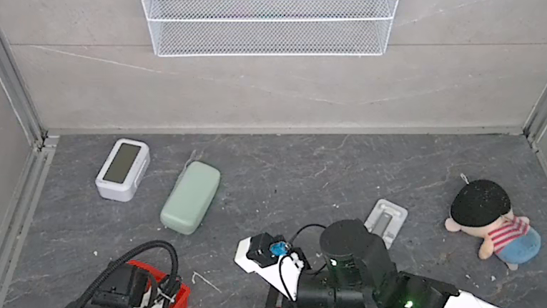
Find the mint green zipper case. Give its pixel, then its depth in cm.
(184, 210), 104.7 cm
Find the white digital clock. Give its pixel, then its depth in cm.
(126, 165), 111.6 cm
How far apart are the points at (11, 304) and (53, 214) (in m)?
0.203
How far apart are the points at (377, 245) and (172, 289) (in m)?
0.372
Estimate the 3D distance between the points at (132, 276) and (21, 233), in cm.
48.0
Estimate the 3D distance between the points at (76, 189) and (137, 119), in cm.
23.4
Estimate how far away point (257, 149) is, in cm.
120.7
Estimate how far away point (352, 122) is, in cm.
126.7
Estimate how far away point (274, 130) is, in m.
1.264
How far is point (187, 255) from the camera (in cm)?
102.3
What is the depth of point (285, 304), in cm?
63.4
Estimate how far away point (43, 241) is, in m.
1.051
